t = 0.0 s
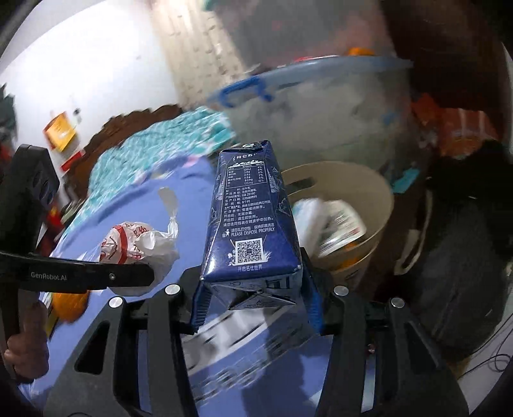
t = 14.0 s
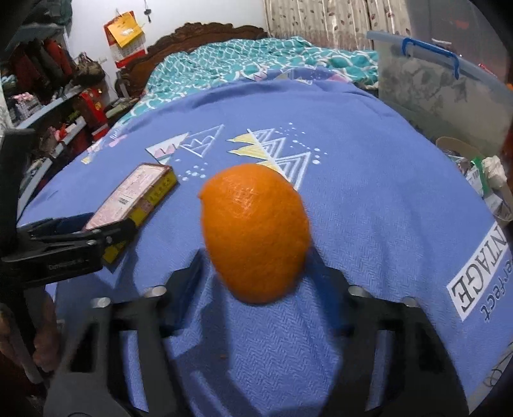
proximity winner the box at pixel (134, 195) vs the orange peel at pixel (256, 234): orange peel
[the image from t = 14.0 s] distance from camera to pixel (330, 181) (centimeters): 17.4
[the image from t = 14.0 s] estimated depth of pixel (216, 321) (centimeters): 10.7
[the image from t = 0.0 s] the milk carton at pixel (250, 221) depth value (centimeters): 9.5
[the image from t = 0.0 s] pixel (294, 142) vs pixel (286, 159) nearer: pixel (294, 142)
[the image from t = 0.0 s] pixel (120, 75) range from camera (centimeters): 158.9
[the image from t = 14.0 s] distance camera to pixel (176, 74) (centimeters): 136.6
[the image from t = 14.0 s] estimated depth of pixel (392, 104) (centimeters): 40.0
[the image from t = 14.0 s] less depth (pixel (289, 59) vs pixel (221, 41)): pixel (289, 59)
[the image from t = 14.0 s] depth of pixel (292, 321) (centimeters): 10.1
